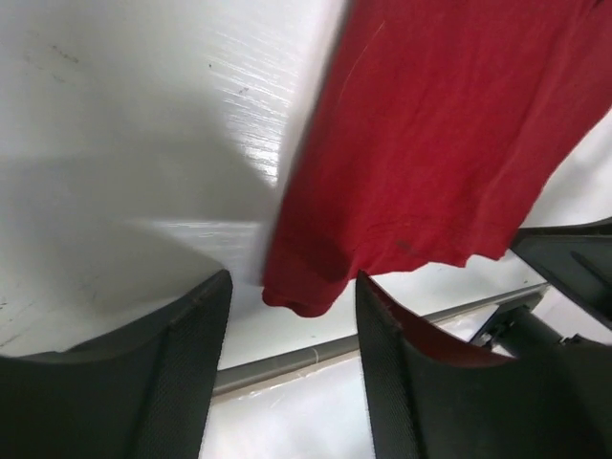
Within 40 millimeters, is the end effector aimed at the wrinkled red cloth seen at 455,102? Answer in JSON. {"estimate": false}
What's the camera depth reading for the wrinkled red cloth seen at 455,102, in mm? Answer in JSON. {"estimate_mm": 163}
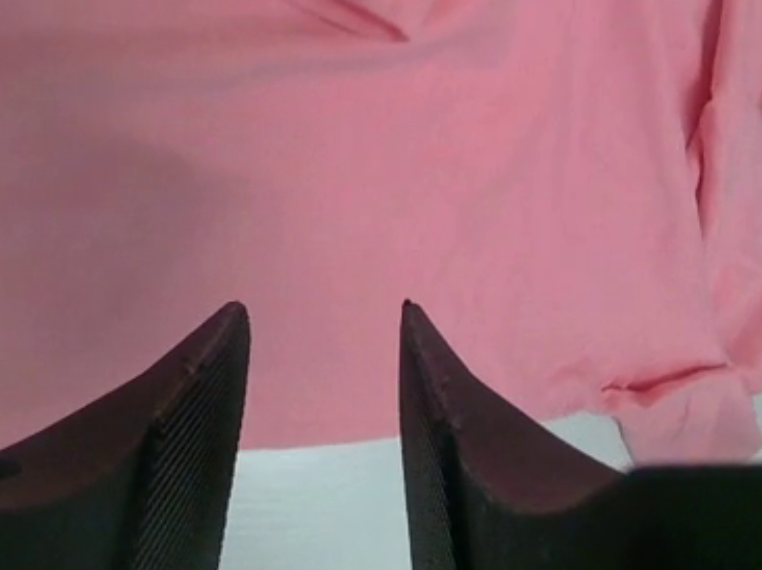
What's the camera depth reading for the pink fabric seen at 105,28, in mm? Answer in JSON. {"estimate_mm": 201}
